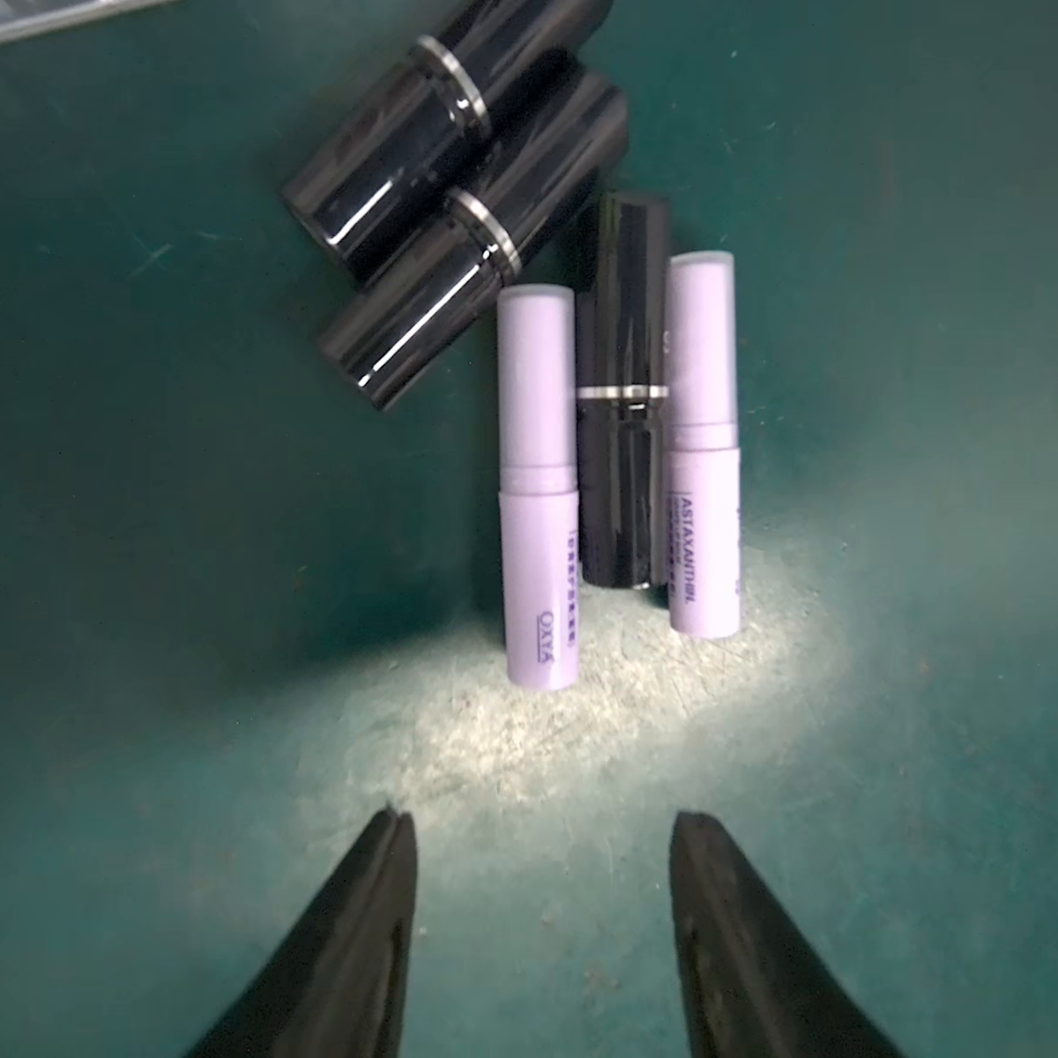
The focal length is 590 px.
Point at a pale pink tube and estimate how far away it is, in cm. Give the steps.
Location: (533, 310)
Opposite edges: (535, 285), (541, 688)
Size in pixels = √((541 − 535)² + (688 − 285)²) = 403 px
True size ≈ 8.1 cm
Distance from the camera = focal length × true size ÷ size in pixels = 590 × 8.1 ÷ 403 = 11.9 cm
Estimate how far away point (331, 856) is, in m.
0.142
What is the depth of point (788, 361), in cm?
15.2
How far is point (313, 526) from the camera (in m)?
0.130
